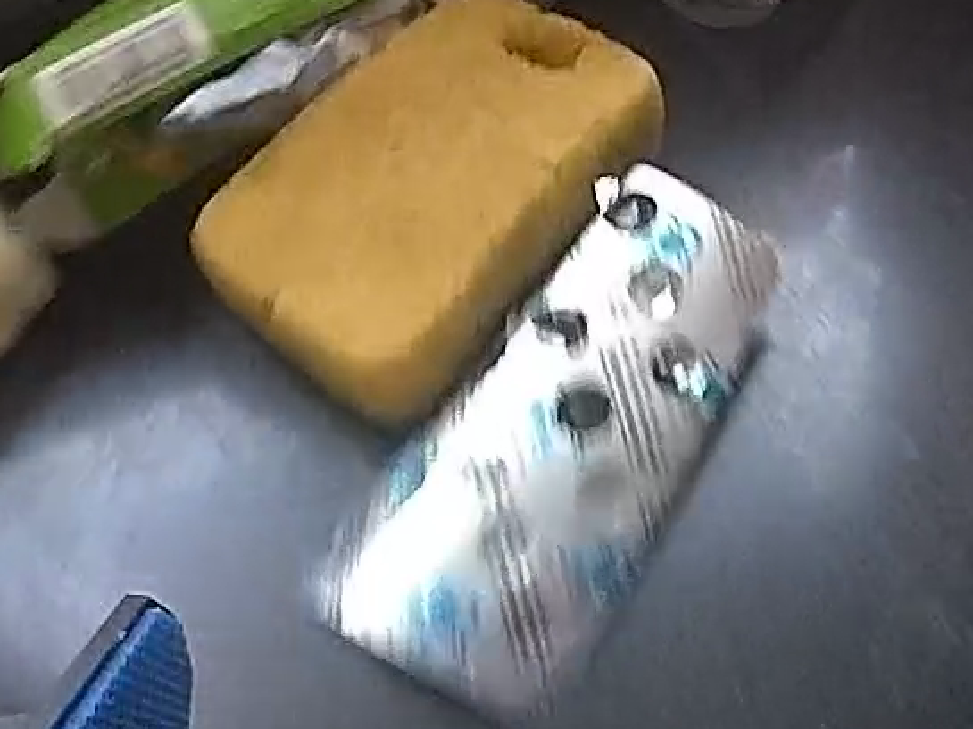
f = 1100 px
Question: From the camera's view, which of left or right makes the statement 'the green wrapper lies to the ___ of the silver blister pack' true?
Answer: left

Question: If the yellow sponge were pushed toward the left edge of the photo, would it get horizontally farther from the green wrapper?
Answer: no

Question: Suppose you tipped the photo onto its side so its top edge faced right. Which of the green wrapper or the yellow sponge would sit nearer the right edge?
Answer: the green wrapper

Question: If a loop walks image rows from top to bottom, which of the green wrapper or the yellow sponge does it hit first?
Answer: the green wrapper

